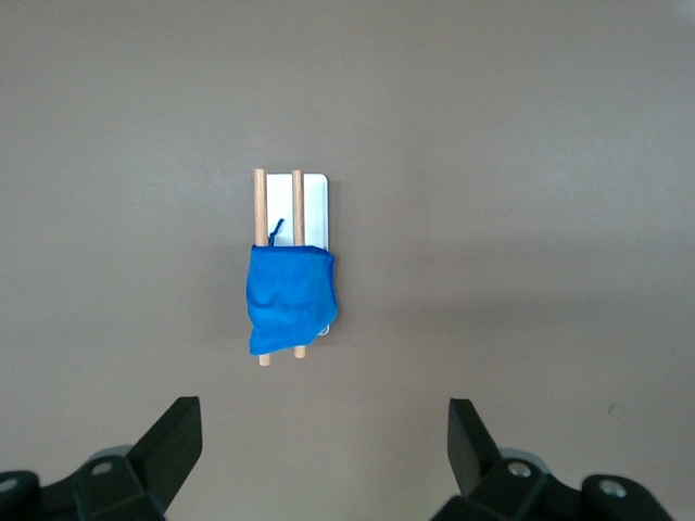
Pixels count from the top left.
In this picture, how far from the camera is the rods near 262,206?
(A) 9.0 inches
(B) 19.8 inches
(B) 19.8 inches
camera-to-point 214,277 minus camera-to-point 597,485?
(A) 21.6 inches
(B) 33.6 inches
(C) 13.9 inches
(A) 21.6 inches
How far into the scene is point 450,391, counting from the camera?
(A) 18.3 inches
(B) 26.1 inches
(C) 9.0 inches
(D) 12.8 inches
(B) 26.1 inches
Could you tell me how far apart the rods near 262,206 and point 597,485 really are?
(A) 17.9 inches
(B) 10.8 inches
(A) 17.9 inches
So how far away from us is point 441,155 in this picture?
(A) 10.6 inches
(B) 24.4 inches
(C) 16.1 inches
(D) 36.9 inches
(B) 24.4 inches
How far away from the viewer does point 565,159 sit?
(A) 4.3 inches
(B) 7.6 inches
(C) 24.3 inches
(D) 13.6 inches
(C) 24.3 inches
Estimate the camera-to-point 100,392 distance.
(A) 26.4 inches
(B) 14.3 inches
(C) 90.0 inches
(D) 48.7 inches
(A) 26.4 inches
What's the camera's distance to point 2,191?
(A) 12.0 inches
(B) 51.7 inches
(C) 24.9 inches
(C) 24.9 inches
